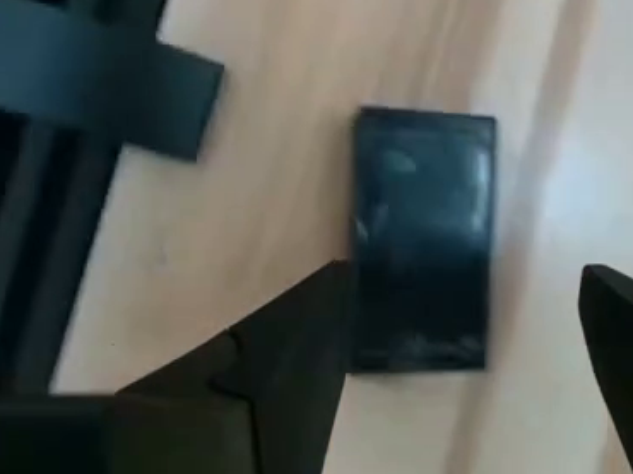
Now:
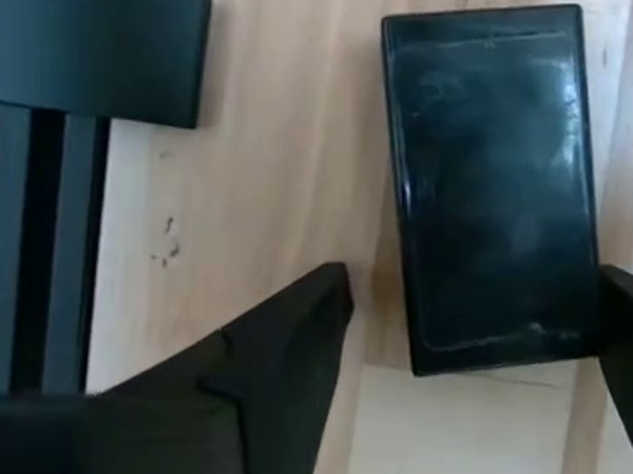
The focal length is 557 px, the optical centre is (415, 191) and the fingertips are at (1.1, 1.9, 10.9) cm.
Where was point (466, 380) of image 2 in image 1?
[380, 383]
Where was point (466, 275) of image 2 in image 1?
[393, 300]
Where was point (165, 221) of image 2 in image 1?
[157, 231]
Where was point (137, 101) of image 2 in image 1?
[155, 135]
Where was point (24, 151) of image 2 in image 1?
[41, 161]
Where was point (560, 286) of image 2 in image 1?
[468, 315]
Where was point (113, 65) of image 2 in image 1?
[141, 106]
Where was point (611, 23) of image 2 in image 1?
[516, 132]
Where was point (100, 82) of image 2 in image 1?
[127, 117]
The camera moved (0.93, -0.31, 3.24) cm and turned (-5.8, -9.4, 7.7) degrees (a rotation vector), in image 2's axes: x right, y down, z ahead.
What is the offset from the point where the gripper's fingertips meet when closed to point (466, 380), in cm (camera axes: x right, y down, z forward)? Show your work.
Same point in image 1: (380, 383)
Lens distortion: small
Without the rotation = (380, 383) rotated by (5.8, 9.4, -7.7) degrees = (493, 320)
Shift in y = 320 − 380 = -60 px
Pixels from centre = 320 − 191 = 129 px
Depth = (focal length × move down − pixels from centre × move ahead) / shift = (557 × (-0.31) − 129 × 3.24) / (-60) = (-172.67 − 417.96) / (-60) = -590.63 / (-60) = 9.8 cm
Right of the camera = (x − centre x) × depth / focal length = (466 − 415) × 9.8 / 557 = 0.9 cm
Down from the camera = (y − centre y) × depth / focal length = (380 − 191) × 9.8 / 557 = 3.3 cm
From the fingertips = (right, down, depth) − fingertips = (0.9, 3.3, 9.8) − (1.1, 1.9, 10.9) = (-0.2, 1.4, -1.1) cm
Between the fingers? maybe
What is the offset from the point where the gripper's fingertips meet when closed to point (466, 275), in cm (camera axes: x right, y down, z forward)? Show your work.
Same point in image 1: (393, 300)
Lens distortion: small
Without the rotation = (393, 300) rotated by (5.8, 9.4, -7.7) degrees = (495, 239)
Shift in y = 239 − 275 = -36 px
Pixels from centre = 239 − 191 = 48 px
Depth = (focal length × move down − pixels from centre × move ahead) / shift = (557 × (-0.31) − 48 × 3.24) / (-36) = (-172.67 − 155.52) / (-36) = -328.19 / (-36) = 9.1 cm
Right of the camera = (x − centre x) × depth / focal length = (466 − 415) × 9.1 / 557 = 0.8 cm
Down from the camera = (y − centre y) × depth / focal length = (275 − 191) × 9.1 / 557 = 1.4 cm
From the fingertips = (right, down, depth) − fingertips = (0.8, 1.4, 9.1) − (1.1, 1.9, 10.9) = (-0.3, -0.5, -1.8) cm
Between the fingers? maybe
